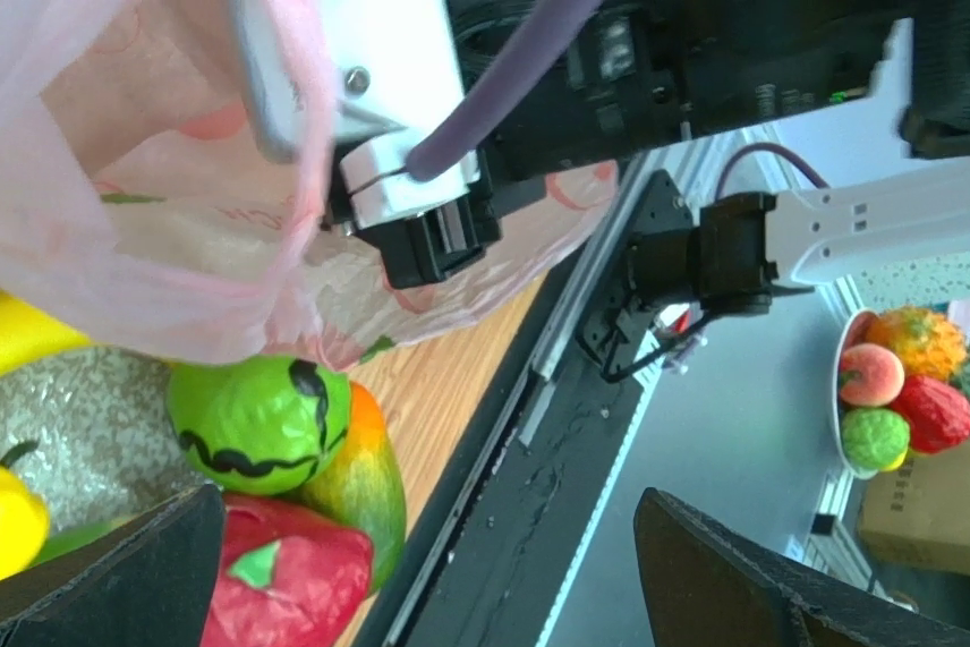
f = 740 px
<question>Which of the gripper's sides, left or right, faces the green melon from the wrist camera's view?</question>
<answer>left</answer>
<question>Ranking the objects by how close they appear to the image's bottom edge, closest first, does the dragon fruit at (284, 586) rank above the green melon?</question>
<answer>yes</answer>
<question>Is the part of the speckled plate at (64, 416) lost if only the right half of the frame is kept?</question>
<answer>yes</answer>
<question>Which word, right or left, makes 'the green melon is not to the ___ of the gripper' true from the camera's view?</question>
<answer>right</answer>
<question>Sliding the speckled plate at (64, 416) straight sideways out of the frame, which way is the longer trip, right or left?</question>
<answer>right</answer>
